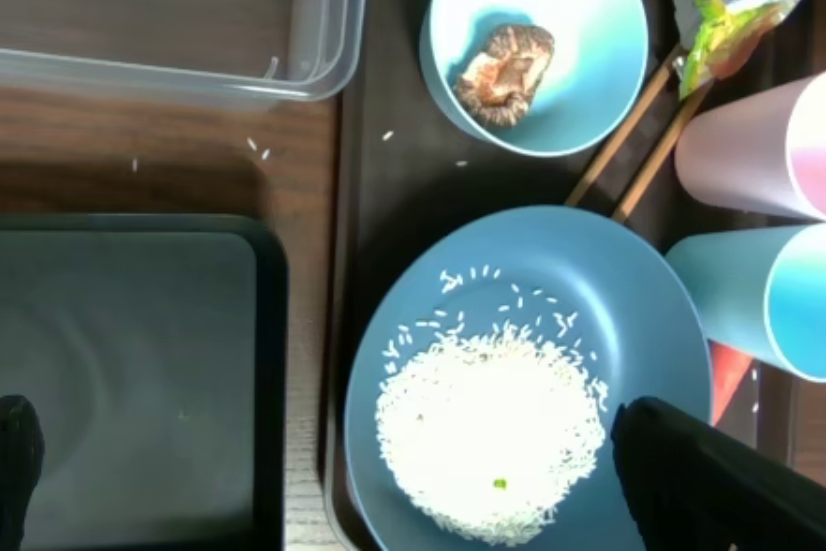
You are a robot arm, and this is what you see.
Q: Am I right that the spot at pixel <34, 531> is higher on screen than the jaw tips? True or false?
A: False.
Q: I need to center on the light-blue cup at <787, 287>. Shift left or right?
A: That's right.
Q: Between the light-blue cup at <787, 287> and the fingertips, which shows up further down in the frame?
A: The fingertips are further down in the frame.
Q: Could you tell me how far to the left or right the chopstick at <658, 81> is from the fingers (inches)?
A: Close to 8 inches to the right.
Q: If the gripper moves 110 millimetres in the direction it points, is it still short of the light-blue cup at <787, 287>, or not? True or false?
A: true
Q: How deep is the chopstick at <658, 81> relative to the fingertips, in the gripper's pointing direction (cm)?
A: Around 29 centimetres to go.
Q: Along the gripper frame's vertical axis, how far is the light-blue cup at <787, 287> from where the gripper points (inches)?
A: Go 4 inches down.
